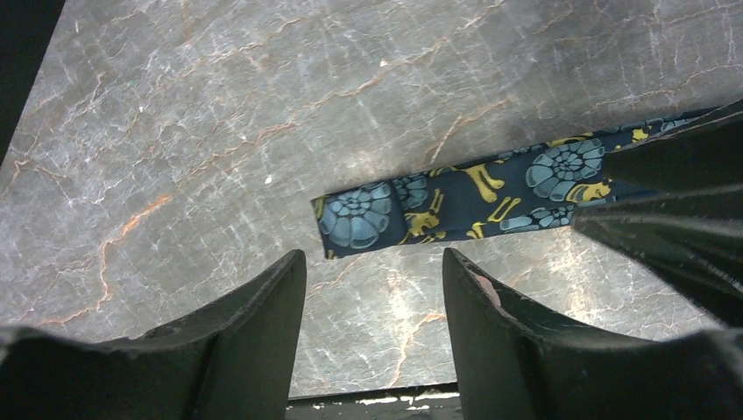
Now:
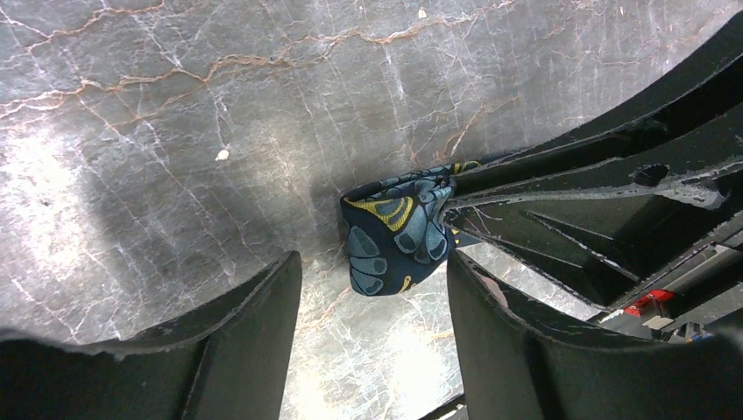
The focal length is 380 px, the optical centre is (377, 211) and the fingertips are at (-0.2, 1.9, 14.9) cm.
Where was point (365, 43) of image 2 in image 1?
[341, 98]
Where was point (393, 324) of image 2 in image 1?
[395, 296]
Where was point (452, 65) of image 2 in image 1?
[419, 91]
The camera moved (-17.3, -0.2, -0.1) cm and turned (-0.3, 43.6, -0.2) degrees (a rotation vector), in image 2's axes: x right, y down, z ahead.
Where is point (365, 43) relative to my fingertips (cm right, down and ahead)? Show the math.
In image 1: (341, 98)
Lens distortion: small
With the camera's turn undone = (341, 98) rotated by (0.3, -43.6, 0.2) degrees = (-60, 36)
Shift in x = -60 - 365 = -425 px
Pixels from centre = -60 - 377 = -437 px
Depth = (focal length * move right - pixels from centre * move ahead) / shift = (380 * (-17.3) - (-437) * (-0.1)) / (-425) = (-6574 - 43.7) / (-425) = -6617.7 / (-425) = 15.6 cm
Right of the camera = (x - centre x) * depth / focal length = (365 - 377) * 15.6 / 380 = -0.5 cm
Down from the camera = (y - centre y) * depth / focal length = (43 - 211) * 15.6 / 380 = -6.9 cm
Offset = (right, down, depth) - fingertips = (-0.5, -6.9, 15.6) - (-0.2, 1.9, 14.9) = (-0.3, -8.8, 0.7) cm
Between the fingers? no
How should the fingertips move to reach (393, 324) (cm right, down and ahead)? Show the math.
In image 1: (395, 296)
Lens distortion: small
With the camera's turn undone = (395, 296) rotated by (0.3, -43.6, 0.2) degrees = (48, 320)
Shift in x = 48 - 393 = -345 px
Pixels from centre = 48 - 377 = -329 px
Depth = (focal length * move right - pixels from centre * move ahead) / shift = (380 * (-17.3) - (-329) * (-0.1)) / (-345) = (-6574 - 32.9) / (-345) = -6606.9 / (-345) = 19.2 cm
Right of the camera = (x - centre x) * depth / focal length = (393 - 377) * 19.2 / 380 = 0.8 cm
Down from the camera = (y - centre y) * depth / focal length = (324 - 211) * 19.2 / 380 = 5.7 cm
Offset = (right, down, depth) - fingertips = (0.8, 5.7, 19.2) - (-0.2, 1.9, 14.9) = (1.0, 3.8, 4.3) cm
Between the fingers? no
